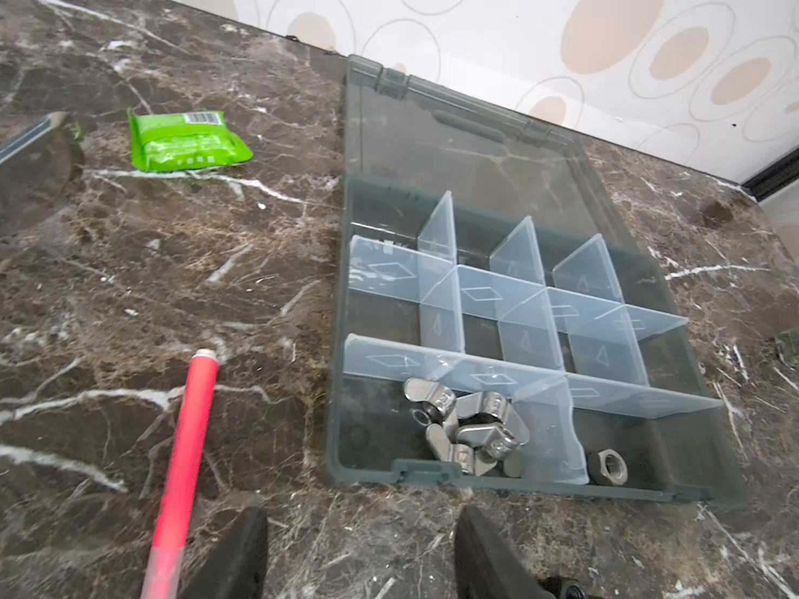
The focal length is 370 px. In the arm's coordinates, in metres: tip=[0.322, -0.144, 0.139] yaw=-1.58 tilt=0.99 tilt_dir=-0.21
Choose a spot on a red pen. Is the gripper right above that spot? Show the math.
Red pen: pixel (187, 448)
Where the gripper would land: (287, 533)
Error right in the picture: about -0.058 m
Error up in the picture: about 0.037 m
Picture right, in the arm's axes = (cos(yaw), sin(yaw)) = (cos(-1.58), sin(-1.58)) = (-0.009, -1.000)
Picture up, in the arm's axes = (-sin(yaw), cos(yaw)) = (1.000, -0.009)
Move = error right * picture right + error up * picture up = -0.058 * (-0.009, -1.000) + 0.037 * (1.000, -0.009) = (0.038, 0.058) m
Target = tip + move = (0.322, -0.144) + (0.038, 0.058) = (0.360, -0.086) m
Length of the move = sqrt(0.038^2 + 0.058^2) = 0.069 m
Lined up (within 0.02 m)? 0.069 >= 0.02, so no
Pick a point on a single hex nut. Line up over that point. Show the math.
Single hex nut: pixel (607, 467)
Where the gripper would land: (287, 533)
Error right in the picture: about 0.239 m
Error up in the picture: about 0.039 m
Picture right, in the arm's axes = (cos(yaw), sin(yaw)) = (cos(-1.58), sin(-1.58)) = (-0.009, -1.000)
Picture up, in the arm's axes = (-sin(yaw), cos(yaw)) = (1.000, -0.009)
Move = error right * picture right + error up * picture up = 0.239 * (-0.009, -1.000) + 0.039 * (1.000, -0.009) = (0.037, -0.239) m
Target = tip + move = (0.322, -0.144) + (0.037, -0.239) = (0.359, -0.383) m
Length of the move = sqrt(0.037^2 + (-0.239)^2) = 0.242 m
Lined up already (within 0.02 m)? 0.242 >= 0.02, so no
